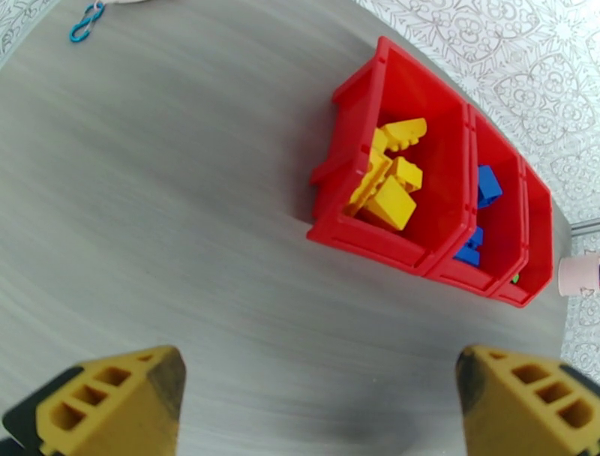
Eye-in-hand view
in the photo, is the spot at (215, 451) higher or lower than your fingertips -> Lower.
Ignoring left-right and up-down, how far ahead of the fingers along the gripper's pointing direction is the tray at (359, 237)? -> 0.148 meters.
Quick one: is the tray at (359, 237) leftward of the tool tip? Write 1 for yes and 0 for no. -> 0
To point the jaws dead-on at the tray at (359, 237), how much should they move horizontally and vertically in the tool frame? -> 0.033 meters right; 0.038 meters down.
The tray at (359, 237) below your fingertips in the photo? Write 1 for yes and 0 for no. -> 0.
